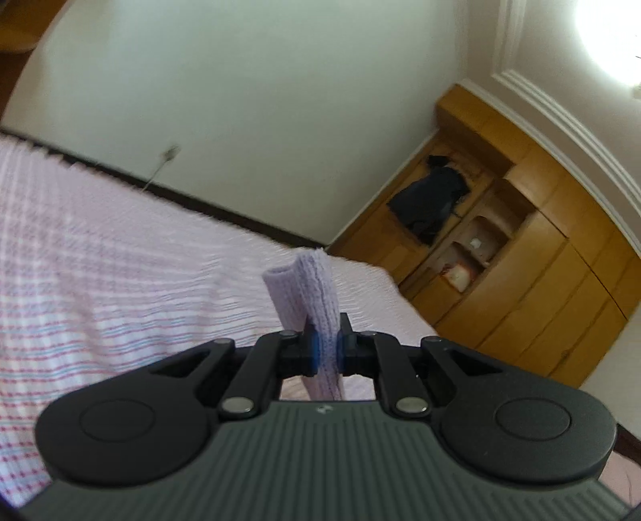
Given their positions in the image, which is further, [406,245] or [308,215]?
[406,245]

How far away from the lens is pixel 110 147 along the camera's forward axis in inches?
42.45

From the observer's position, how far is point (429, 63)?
230.7 centimetres

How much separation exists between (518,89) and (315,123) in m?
2.31

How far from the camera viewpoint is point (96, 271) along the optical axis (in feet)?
0.62

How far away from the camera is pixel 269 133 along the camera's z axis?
1771 mm

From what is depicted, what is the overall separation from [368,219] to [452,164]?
4.362 feet

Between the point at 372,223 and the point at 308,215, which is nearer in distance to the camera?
the point at 308,215

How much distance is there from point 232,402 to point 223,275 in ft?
0.95

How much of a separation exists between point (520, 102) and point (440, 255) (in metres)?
2.06

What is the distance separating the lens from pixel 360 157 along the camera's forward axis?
279.2cm

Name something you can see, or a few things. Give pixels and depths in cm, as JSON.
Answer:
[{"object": "garment", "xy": [317, 289], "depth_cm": 12.5}, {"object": "wide bed", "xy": [100, 241], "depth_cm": 21.2}, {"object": "wooden wardrobe", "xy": [521, 261], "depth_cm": 253.8}]

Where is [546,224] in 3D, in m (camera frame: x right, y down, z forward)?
(2.311, -0.256, 2.479)

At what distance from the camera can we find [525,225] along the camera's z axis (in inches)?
102.46

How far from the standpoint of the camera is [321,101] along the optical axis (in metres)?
1.86

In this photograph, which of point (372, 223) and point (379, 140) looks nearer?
point (379, 140)

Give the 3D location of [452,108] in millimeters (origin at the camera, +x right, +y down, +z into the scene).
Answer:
(1524, -1669, 3038)

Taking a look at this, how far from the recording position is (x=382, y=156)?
3.09 meters
